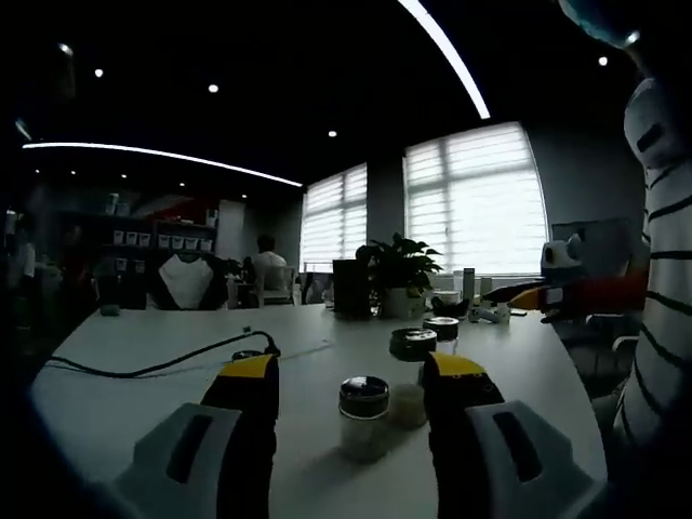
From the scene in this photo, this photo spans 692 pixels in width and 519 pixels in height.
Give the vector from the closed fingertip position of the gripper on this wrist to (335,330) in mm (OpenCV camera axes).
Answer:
(-54, 191, 594)

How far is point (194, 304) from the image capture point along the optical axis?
915 mm

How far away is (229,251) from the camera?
4.53m

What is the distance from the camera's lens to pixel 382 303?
97.6cm

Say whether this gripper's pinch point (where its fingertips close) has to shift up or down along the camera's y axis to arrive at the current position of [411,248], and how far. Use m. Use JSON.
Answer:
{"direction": "up", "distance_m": 0.089}

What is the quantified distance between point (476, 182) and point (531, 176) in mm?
687

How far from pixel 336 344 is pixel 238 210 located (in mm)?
5212

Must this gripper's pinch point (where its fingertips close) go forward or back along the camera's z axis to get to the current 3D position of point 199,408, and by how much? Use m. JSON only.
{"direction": "back", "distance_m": 0.073}

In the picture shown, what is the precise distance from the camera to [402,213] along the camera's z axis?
2854mm

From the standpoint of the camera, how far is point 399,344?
22.7 cm

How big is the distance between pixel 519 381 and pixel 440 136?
297.1 cm

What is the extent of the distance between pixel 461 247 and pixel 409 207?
880 millimetres

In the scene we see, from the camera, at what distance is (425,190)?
2694mm

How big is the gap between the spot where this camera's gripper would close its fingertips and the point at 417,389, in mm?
150

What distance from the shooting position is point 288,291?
270.3cm

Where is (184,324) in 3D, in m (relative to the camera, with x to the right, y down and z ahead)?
(-0.535, 0.216, 0.551)

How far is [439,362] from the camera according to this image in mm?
86

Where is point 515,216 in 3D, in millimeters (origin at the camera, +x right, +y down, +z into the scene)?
(1714, -422, 1927)

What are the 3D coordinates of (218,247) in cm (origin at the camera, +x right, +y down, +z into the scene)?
(-290.6, -21.2, 432.3)

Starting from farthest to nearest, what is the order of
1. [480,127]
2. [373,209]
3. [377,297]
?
1. [373,209]
2. [480,127]
3. [377,297]

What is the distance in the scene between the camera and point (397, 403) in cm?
22.0

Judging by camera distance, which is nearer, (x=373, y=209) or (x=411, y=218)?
(x=411, y=218)

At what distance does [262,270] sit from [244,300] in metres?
0.51

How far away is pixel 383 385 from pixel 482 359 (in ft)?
1.18

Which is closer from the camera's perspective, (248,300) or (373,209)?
(248,300)

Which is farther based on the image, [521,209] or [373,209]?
[373,209]

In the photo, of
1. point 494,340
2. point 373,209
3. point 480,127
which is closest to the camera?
point 494,340
